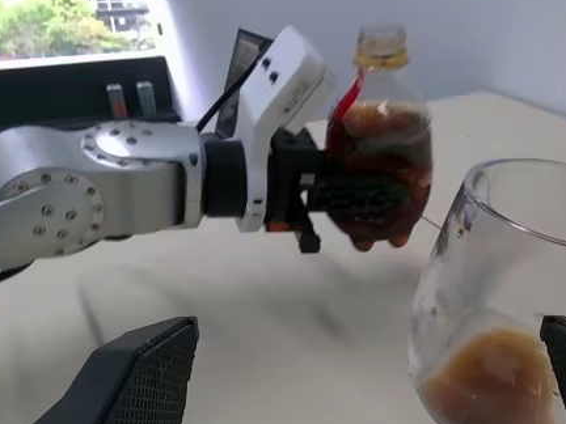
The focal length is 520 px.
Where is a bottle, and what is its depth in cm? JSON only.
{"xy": [380, 123], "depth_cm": 30.5}
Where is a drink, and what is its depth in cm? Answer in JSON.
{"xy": [490, 394], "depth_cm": 15.9}
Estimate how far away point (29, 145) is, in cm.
27.3
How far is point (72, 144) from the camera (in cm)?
28.6
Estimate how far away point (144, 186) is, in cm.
29.7
